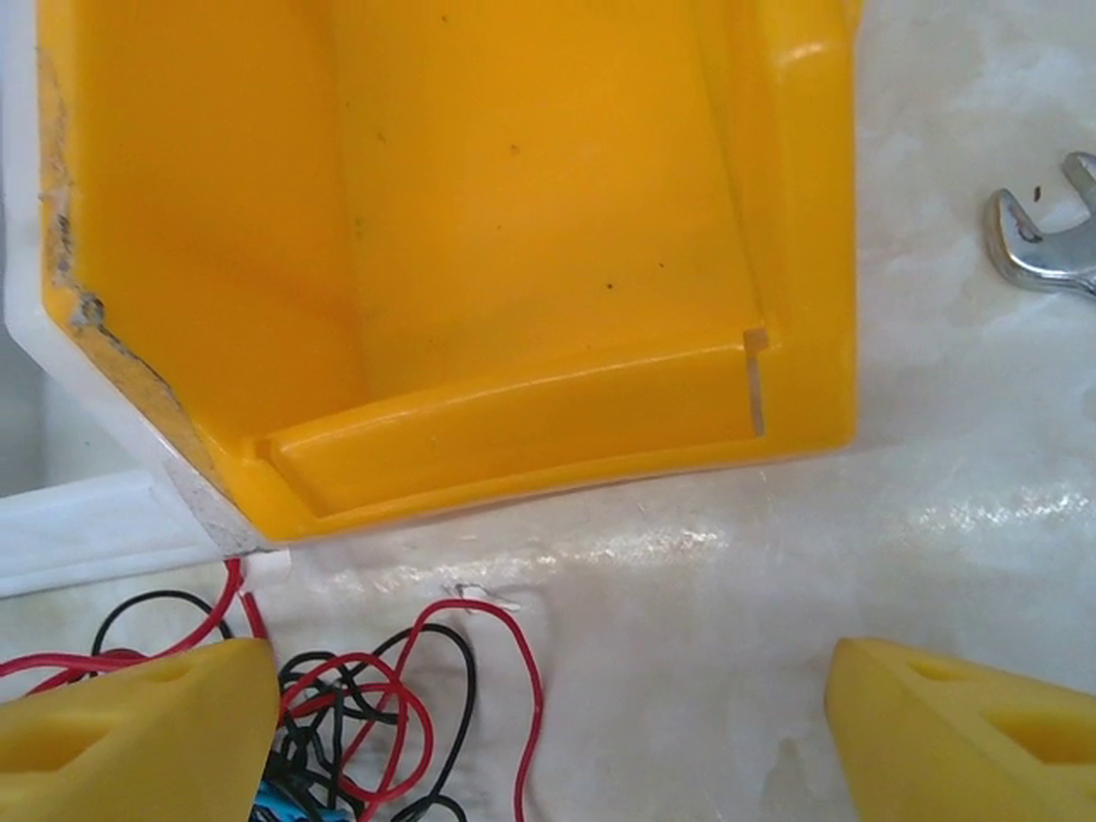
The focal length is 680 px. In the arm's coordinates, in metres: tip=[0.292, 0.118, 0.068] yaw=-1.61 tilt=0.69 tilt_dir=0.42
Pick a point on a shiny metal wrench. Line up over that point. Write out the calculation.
Shiny metal wrench: pixel (1045, 240)
Spot straight below the gripper: (643, 617)
Gap right in the image ~ 0.081 m
Gap up in the image ~ 0.073 m
Image right, in the arm's axes = (cos(yaw), sin(yaw)) = (cos(-1.61), sin(-1.61)) = (-0.039, -0.999)
Image up, in the arm's axes = (-sin(yaw), cos(yaw)) = (0.999, -0.039)
Move = gap right * image right + gap up * image up = 0.081 * (-0.039, -0.999) + 0.073 * (0.999, -0.039) = (0.070, -0.084) m
Goal = tip + move = (0.292, 0.118) + (0.070, -0.084) = (0.362, 0.034) m
Distance to move = sqrt(0.070**2 + (-0.084)**2) = 0.109 m
Already lined up (within 0.02 m)? 0.109 >= 0.02, so no
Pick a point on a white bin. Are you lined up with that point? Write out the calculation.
White bin: pixel (86, 531)
Spot straight below the gripper: (643, 617)
Gap right in the image ~ -0.122 m
Gap up in the image ~ 0.018 m
Image right, in the arm's axes = (cos(yaw), sin(yaw)) = (cos(-1.61), sin(-1.61)) = (-0.039, -0.999)
Image up, in the arm's axes = (-sin(yaw), cos(yaw)) = (0.999, -0.039)
Move = gap right * image right + gap up * image up = -0.122 * (-0.039, -0.999) + 0.018 * (0.999, -0.039) = (0.023, 0.121) m
Goal = tip + move = (0.292, 0.118) + (0.023, 0.121) = (0.315, 0.239) m
Distance to move = sqrt(0.023**2 + 0.121**2) = 0.123 m
Lined up (within 0.02 m)? 0.123 >= 0.02, so no
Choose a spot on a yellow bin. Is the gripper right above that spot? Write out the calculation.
Yellow bin: pixel (805, 223)
Spot straight below the gripper: (643, 617)
Gap right in the image ~ 0.036 m
Gap up in the image ~ 0.058 m
Image right, in the arm's axes = (cos(yaw), sin(yaw)) = (cos(-1.61), sin(-1.61)) = (-0.039, -0.999)
Image up, in the arm's axes = (-sin(yaw), cos(yaw)) = (0.999, -0.039)
Move = gap right * image right + gap up * image up = 0.036 * (-0.039, -0.999) + 0.058 * (0.999, -0.039) = (0.057, -0.038) m
Goal = tip + move = (0.292, 0.118) + (0.057, -0.038) = (0.349, 0.080) m
Distance to move = sqrt(0.057**2 + (-0.038)**2) = 0.069 m
Lined up (within 0.02 m)? 0.069 >= 0.02, so no
